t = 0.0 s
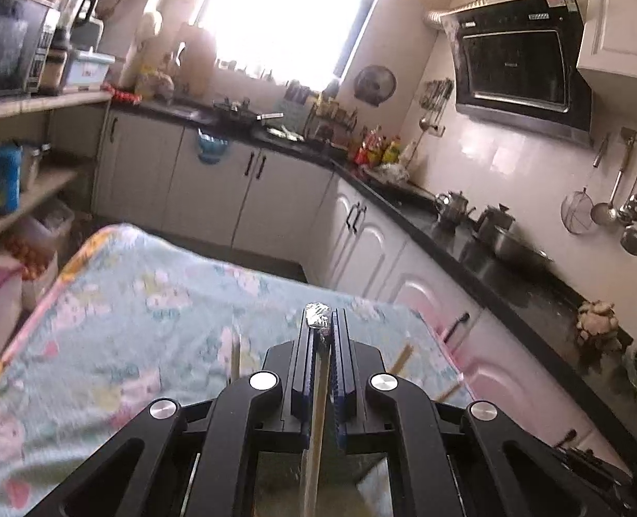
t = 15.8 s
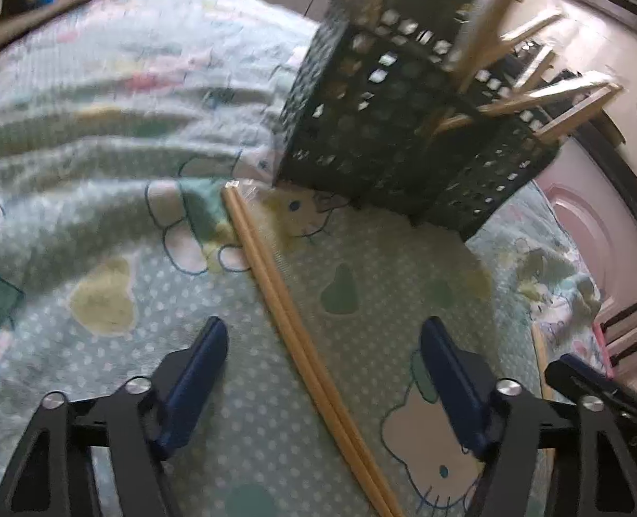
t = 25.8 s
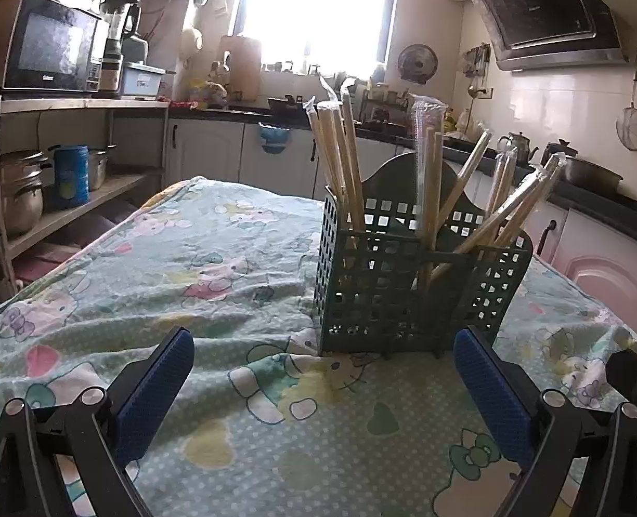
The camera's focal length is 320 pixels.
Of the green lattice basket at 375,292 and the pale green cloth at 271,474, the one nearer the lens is the pale green cloth.
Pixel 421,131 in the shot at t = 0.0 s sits 1.92 metres from the camera.
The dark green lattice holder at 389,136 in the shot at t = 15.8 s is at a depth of 0.17 metres.
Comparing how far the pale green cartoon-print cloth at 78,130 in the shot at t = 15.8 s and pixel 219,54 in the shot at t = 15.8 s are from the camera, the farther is pixel 219,54 in the shot at t = 15.8 s.
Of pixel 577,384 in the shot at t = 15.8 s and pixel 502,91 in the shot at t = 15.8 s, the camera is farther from pixel 502,91 in the shot at t = 15.8 s.
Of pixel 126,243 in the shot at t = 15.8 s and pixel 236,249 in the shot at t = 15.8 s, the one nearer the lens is pixel 126,243 in the shot at t = 15.8 s.
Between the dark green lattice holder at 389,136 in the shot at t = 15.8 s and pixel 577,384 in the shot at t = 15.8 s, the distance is 0.19 metres.
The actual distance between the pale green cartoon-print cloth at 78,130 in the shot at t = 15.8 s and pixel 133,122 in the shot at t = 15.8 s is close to 0.04 metres.
